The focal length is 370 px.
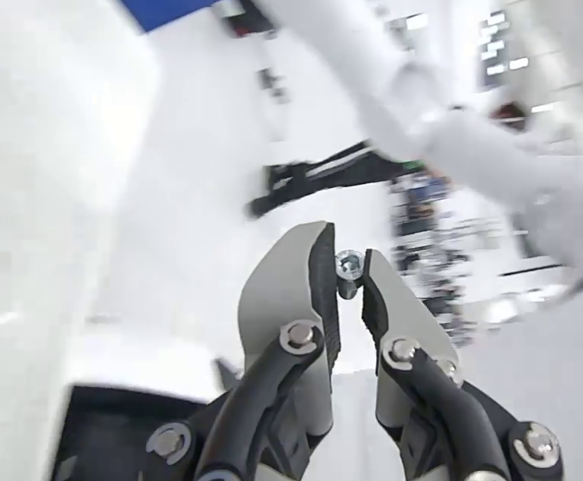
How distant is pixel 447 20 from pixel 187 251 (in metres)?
6.992

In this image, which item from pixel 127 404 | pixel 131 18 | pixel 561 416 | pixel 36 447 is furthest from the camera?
pixel 131 18

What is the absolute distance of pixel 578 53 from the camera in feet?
17.114

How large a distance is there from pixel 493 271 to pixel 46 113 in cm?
556.7

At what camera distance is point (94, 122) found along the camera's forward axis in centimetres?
50.5

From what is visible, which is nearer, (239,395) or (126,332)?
(239,395)

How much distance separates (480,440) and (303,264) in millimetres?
69

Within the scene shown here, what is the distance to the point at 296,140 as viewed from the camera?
3.034 meters

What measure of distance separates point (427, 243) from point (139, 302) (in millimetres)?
4843

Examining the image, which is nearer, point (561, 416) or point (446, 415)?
point (446, 415)

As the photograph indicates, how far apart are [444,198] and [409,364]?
595.3cm

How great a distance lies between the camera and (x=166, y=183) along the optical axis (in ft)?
5.197

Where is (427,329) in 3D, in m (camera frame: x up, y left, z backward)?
(-0.024, -0.037, -0.095)

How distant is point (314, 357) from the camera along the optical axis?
8.7 centimetres

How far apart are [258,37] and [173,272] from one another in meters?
2.106

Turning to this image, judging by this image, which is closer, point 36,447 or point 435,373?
point 435,373

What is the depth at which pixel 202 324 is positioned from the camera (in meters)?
1.571

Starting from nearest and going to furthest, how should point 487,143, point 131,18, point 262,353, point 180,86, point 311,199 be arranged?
1. point 262,353
2. point 487,143
3. point 131,18
4. point 180,86
5. point 311,199

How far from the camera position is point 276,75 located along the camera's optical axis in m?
2.883

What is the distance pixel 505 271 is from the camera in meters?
4.891

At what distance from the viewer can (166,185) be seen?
158.8 centimetres

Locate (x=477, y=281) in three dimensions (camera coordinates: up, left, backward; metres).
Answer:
(-0.589, -2.691, -4.970)

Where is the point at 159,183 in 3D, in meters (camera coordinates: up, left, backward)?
(0.223, 0.518, -1.554)
